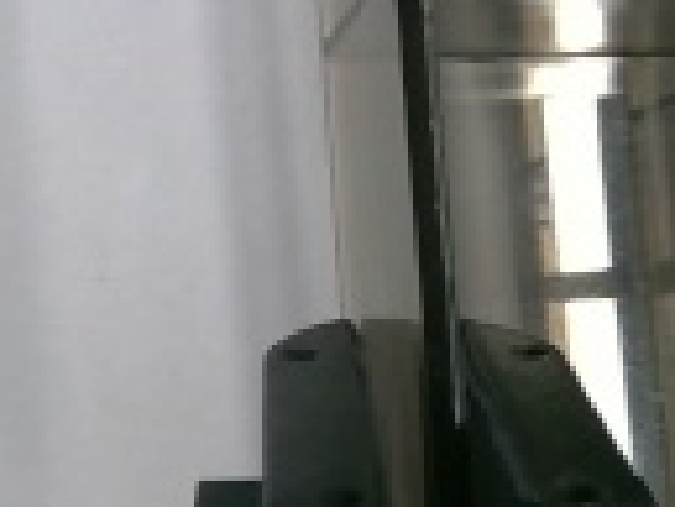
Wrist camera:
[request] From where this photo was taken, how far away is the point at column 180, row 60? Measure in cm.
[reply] 18.3
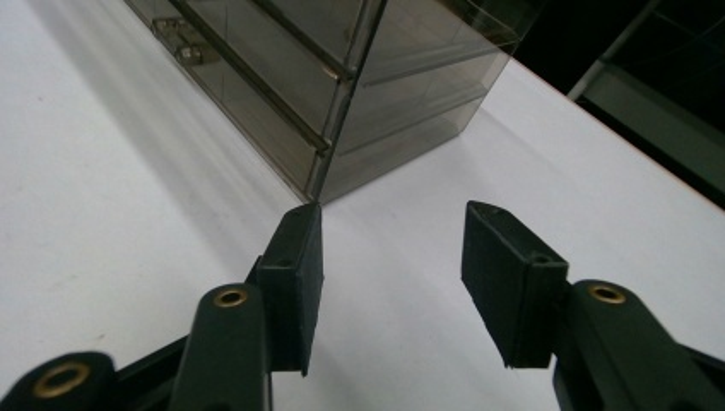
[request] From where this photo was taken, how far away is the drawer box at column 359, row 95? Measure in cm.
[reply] 13.3
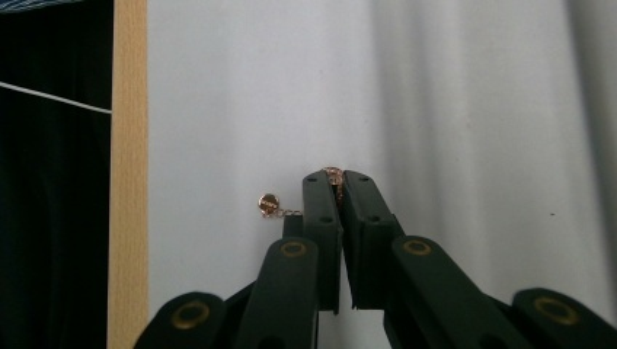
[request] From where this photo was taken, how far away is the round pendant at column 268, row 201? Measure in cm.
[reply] 11.3
